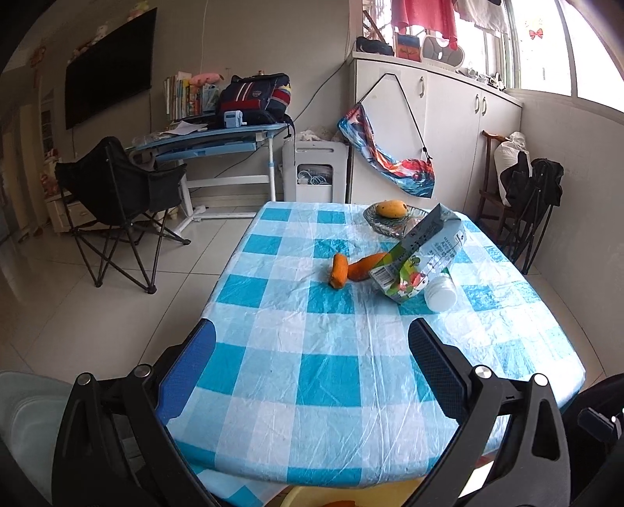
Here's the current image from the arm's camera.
> Which is the closer of the two, the point at (215, 254) or the point at (339, 200)?
the point at (215, 254)
> depth from camera for the blue desk
approximately 99.0 cm
> What is the distance between the black folding chair at (117, 195) and the point at (116, 327), measured point to point?
approximately 52.3 cm
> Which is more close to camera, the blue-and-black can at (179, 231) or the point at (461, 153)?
no blue-and-black can visible
> distance camera the checked table at (312, 351)
approximately 22.2 cm
> Say the depth of the point at (439, 65).
approximately 108.1 cm
